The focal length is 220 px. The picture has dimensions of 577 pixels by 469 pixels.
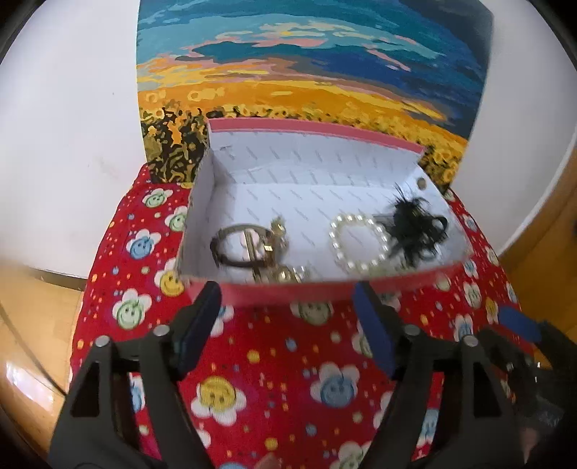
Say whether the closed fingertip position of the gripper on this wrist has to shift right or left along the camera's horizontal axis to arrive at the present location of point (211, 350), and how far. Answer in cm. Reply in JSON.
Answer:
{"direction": "left", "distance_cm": 5.5}

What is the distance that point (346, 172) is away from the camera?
0.918 feet

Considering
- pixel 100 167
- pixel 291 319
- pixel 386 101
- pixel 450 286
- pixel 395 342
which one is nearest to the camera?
pixel 395 342

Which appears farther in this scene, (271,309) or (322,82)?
(322,82)

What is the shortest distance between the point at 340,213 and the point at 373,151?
0.092 metres

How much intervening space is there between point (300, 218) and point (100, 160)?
0.357m

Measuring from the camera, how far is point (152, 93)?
0.605 feet

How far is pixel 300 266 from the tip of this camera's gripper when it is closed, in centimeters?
7.3

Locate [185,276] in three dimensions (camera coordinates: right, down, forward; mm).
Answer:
(-65, 30, 132)

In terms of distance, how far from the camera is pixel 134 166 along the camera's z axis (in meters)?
0.293

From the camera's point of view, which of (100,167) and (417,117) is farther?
(100,167)

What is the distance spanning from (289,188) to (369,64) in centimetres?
18.8

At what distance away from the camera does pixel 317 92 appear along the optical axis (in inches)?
8.40

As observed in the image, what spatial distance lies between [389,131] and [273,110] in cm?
15.4

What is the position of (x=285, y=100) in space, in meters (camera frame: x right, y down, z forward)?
(0.001, -0.145, 0.218)

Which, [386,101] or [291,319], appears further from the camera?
[386,101]

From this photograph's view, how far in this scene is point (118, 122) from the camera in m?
0.235

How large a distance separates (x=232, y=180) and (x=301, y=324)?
19.1cm

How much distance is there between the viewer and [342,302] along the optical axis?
18.3 cm

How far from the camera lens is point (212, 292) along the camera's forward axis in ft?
0.311

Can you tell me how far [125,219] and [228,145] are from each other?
15.2 centimetres

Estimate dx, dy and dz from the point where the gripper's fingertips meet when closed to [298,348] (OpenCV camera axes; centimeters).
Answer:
(1.1, 5.6, 2.3)

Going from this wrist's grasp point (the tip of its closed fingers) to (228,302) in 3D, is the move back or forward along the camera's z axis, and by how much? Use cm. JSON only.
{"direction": "forward", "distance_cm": 3.2}

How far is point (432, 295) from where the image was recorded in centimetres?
19.4

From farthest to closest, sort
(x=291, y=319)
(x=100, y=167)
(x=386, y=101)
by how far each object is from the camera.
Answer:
(x=100, y=167), (x=386, y=101), (x=291, y=319)

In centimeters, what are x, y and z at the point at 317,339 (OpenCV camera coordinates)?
(2.6, 8.7, 15.9)

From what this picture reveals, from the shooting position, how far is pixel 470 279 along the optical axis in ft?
0.689
